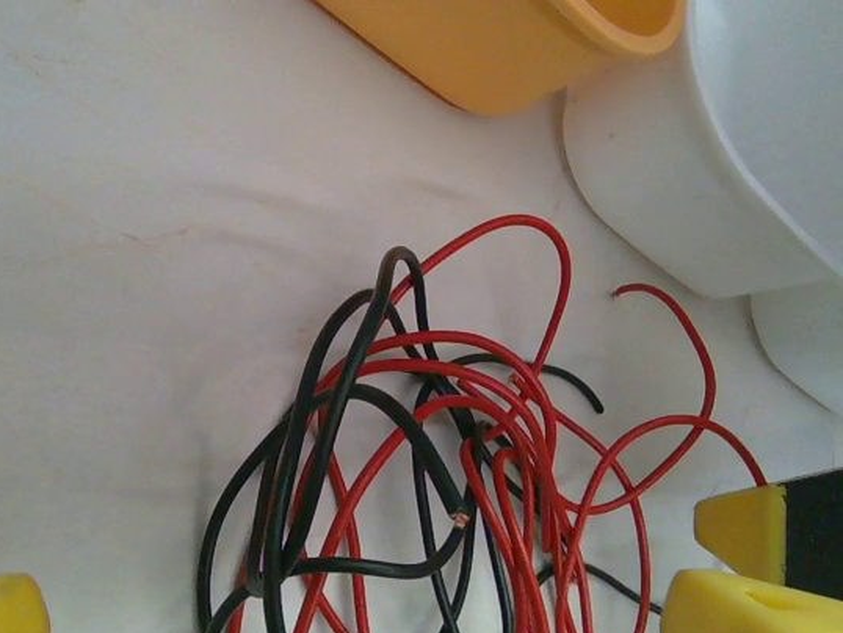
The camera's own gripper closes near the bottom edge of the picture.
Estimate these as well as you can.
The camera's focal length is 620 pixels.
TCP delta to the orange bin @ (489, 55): right by 4.4 centimeters; up by 7.9 centimeters; forward by 15.2 centimeters
